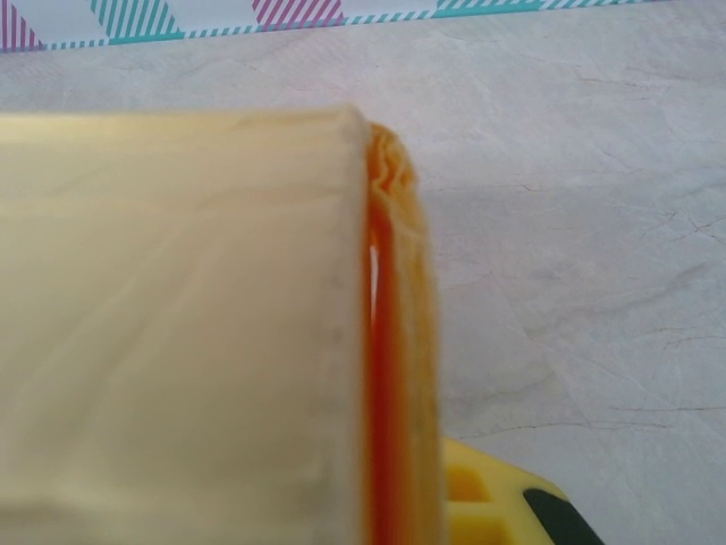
Find out if the spot at pixel column 695, row 179 is farther than 20 cm from the camera
Return a boolean.

true

Camera-to-spot at pixel column 631, row 426 range? (Unit: centimetres) No need to be exact. Digits only.

18

Note to self: check how much farther the spot at pixel column 207, row 49 is from the camera than the spot at pixel column 576, row 212. (Unit: centimetres) No need to be exact. Digits only.

17

Is it the case that the spot at pixel column 477, row 210 lies farther from the camera than the spot at pixel column 408, row 48? Return a boolean.

false

how far apart the spot at pixel column 631, row 426 and the spot at pixel column 477, row 210
(Unit: centimetres) No need to be exact. Digits only.

13

